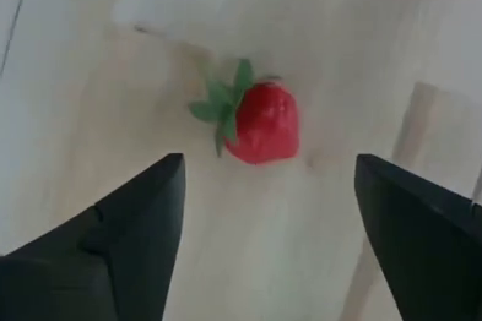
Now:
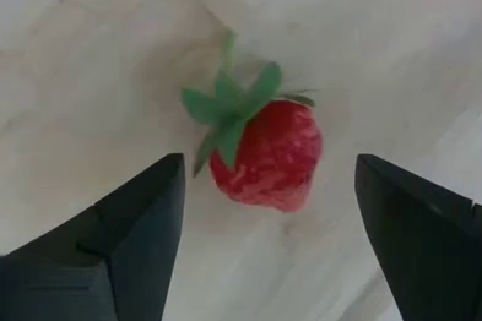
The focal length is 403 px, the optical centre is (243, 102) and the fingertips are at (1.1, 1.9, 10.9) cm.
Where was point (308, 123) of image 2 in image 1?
[281, 92]
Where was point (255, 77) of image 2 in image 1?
[234, 74]
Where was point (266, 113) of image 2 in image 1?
[248, 98]
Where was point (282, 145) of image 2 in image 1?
[269, 114]
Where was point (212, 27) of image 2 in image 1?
[188, 53]
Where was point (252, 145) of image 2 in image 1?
[246, 124]
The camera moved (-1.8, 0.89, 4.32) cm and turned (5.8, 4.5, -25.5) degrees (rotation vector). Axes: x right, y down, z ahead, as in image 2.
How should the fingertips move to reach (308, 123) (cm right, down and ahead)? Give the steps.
Match in image 1: (281, 92)
Lens distortion: small
Corrected for the turn = (281, 92) rotated by (-5.8, -4.5, 25.5) degrees = (242, 142)
Parallax in x = 242 − 308 = -66 px
Pixels from centre = 242 − 243 = -1 px
Depth = (focal length × move right − pixels from centre × move ahead) ÷ parallax = (403 × (-1.8) − (-1) × 4.32) ÷ (-66) = (-725.4 − (-4.32)) ÷ (-66) = -721.08 ÷ (-66) = 10.9 cm
Right of the camera = (x − centre x) × depth ÷ focal length = (308 − 243) × 10.9 ÷ 403 = 1.8 cm
Down from the camera = (y − centre y) × depth ÷ focal length = (123 − 102) × 10.9 ÷ 403 = 0.6 cm
Offset = (right, down, depth) − fingertips = (1.8, 0.6, 10.9) − (1.1, 1.9, 10.9) = (0.7, -1.3, 0.0) cm
Would closing now pinch that exact spot? maybe
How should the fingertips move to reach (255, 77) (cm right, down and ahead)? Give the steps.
Match in image 1: (234, 74)
Lens distortion: small
Corrected for the turn = (234, 74) rotated by (-5.8, -4.5, 25.5) degrees = (207, 105)
Parallax in x = 207 − 255 = -48 px
Pixels from centre = 207 − 243 = -36 px
Depth = (focal length × move right − pixels from centre × move ahead) ÷ parallax = (403 × (-1.8) − (-36) × 4.32) ÷ (-48) = (-725.4 − (-155.52)) ÷ (-48) = -569.88 ÷ (-48) = 11.9 cm
Right of the camera = (x − centre x) × depth ÷ focal length = (255 − 243) × 11.9 ÷ 403 = 0.4 cm
Down from the camera = (y − centre y) × depth ÷ focal length = (77 − 102) × 11.9 ÷ 403 = -0.7 cm
Offset = (right, down, depth) − fingertips = (0.4, -0.7, 11.9) − (1.1, 1.9, 10.9) = (-0.7, -2.6, 1.0) cm
Would closing now pinch that exact spot? no
